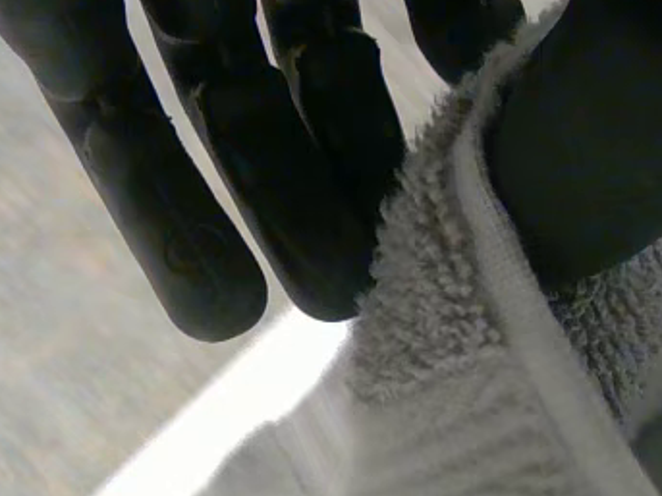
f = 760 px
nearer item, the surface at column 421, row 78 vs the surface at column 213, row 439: The surface at column 213, row 439
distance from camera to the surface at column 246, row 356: 67.6 cm
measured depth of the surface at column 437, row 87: 70.2 cm
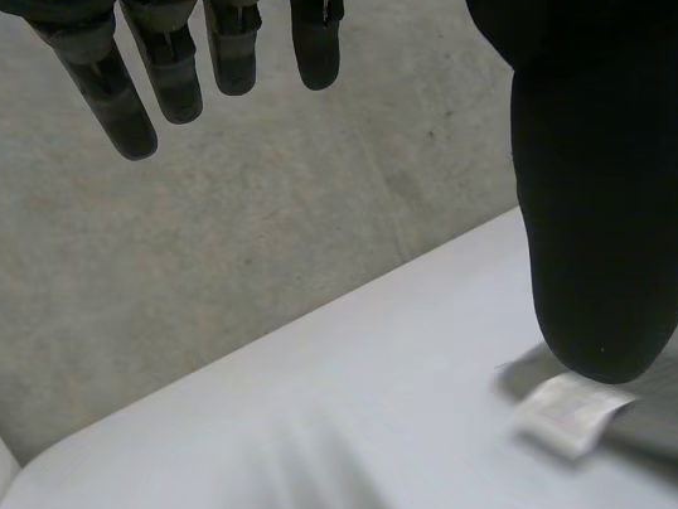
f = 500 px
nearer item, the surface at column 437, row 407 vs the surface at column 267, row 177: The surface at column 437, row 407
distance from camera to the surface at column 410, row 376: 42.9 cm
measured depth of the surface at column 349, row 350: 52.6 cm
